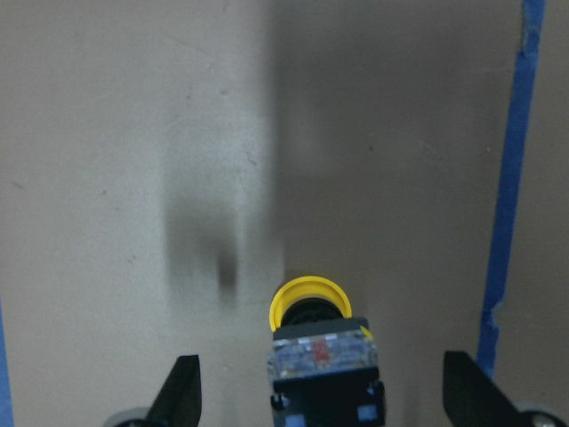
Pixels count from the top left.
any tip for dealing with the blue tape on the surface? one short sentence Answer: peel it up slowly from one end so it doesn't tear.
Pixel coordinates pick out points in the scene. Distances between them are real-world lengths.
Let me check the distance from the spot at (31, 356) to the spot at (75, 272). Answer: Approximately 1.9 inches
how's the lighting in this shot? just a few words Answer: dim, with soft shadows
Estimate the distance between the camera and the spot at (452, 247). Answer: Approximately 7.7 inches
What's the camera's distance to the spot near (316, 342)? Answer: Approximately 5.3 inches
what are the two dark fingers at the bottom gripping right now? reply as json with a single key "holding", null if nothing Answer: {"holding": null}
